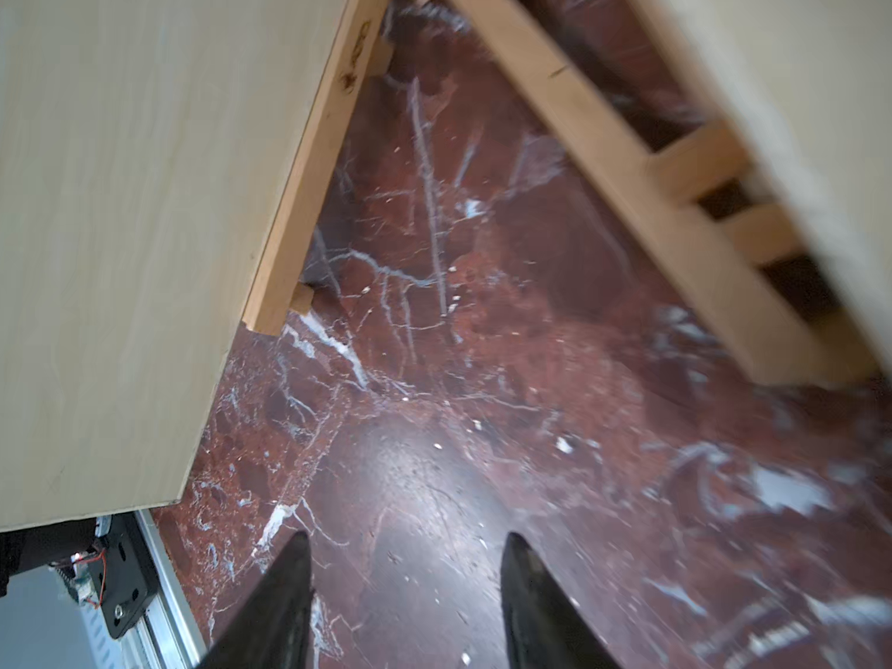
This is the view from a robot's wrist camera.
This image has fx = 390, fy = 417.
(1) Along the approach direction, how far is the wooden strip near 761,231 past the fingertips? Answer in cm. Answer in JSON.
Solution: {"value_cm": 7.2}
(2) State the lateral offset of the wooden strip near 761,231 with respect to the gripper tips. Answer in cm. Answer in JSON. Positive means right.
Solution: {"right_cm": 12.2}
